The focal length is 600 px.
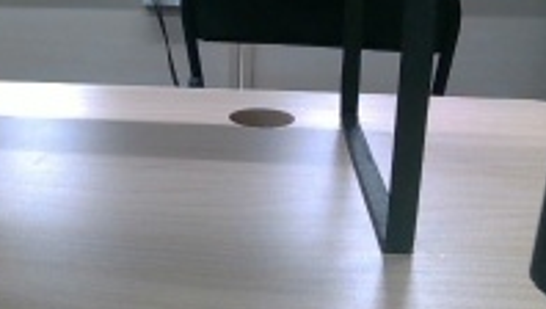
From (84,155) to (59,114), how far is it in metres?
0.11

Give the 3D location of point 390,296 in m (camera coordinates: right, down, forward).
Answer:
(0.050, 0.062, 0.276)

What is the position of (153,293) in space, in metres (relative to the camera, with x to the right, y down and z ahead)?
(-0.053, 0.061, 0.262)

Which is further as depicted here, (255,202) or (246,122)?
(246,122)

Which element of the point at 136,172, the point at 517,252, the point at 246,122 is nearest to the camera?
the point at 517,252

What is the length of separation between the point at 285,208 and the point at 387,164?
10.4 cm

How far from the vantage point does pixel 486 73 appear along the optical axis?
1543 millimetres

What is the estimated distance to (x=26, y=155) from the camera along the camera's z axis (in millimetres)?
406

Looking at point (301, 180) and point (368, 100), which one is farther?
point (368, 100)

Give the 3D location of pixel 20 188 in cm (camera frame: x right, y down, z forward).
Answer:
(-15.5, 2.2, 35.4)

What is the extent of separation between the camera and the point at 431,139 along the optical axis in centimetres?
47.9

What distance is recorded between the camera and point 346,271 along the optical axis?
0.29m

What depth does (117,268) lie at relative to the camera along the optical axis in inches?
10.99

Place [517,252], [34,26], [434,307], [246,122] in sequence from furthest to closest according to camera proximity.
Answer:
[34,26] → [246,122] → [517,252] → [434,307]

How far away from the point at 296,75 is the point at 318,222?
125.5cm

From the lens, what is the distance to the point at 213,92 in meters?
0.58

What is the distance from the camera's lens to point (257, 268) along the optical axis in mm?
288

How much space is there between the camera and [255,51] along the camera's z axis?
61.35 inches

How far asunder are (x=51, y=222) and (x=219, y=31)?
2.371ft

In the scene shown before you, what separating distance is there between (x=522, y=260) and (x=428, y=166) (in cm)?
12.1

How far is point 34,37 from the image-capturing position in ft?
5.05

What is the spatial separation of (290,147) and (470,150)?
13.1 cm

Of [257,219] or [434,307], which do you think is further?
[257,219]
